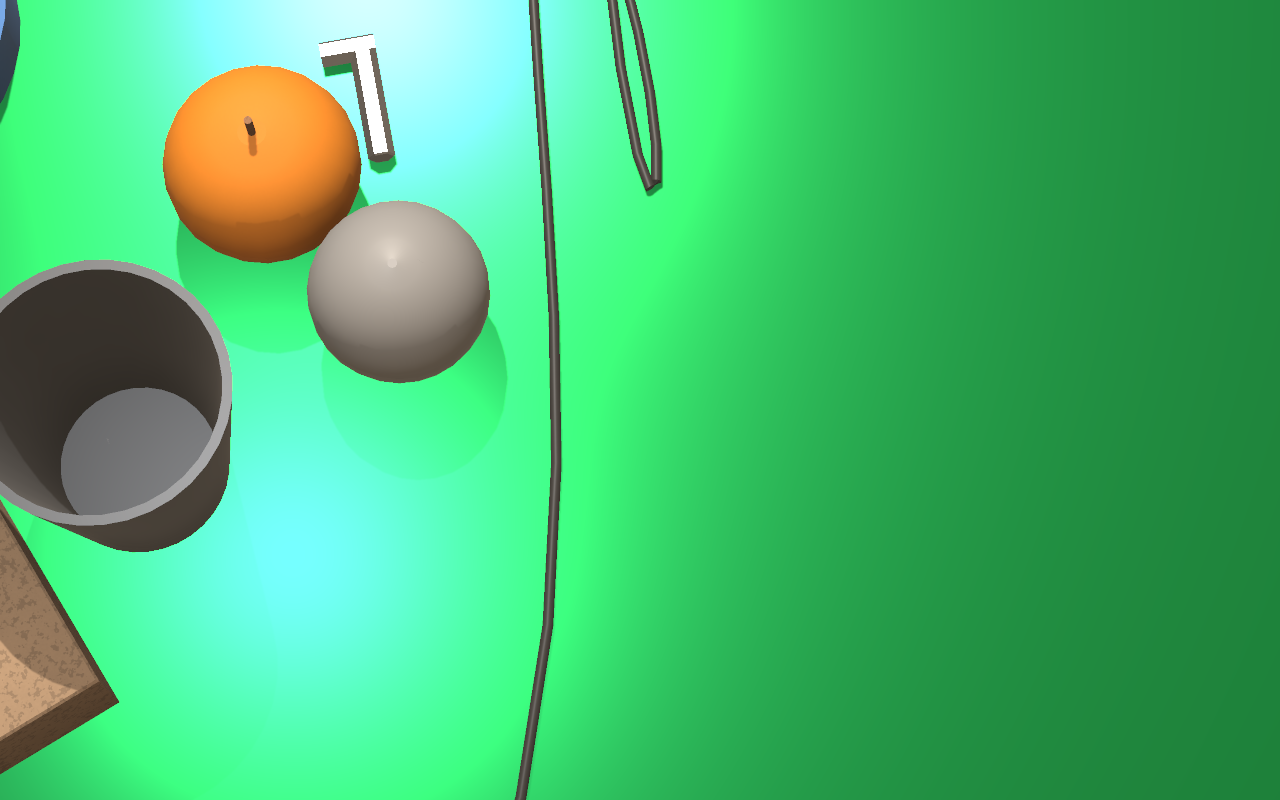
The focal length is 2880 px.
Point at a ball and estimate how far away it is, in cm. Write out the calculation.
Pixel: (398, 291)
Edges: (370, 205), (427, 377)
Apparent span = √((427 - 370)² + (377 - 205)²) = 181 px
Actual span ≈ 5.6 cm
Depth = focal length · actual span / apparent span = 2880 · 5.6 / 181 = 89.1 cm
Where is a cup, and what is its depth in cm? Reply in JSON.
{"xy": [113, 404], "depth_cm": 91.2}
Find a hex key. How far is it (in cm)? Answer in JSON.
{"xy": [365, 90], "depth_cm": 93.7}
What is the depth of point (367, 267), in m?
0.870
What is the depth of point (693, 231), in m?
0.934
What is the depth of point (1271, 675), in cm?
89.6
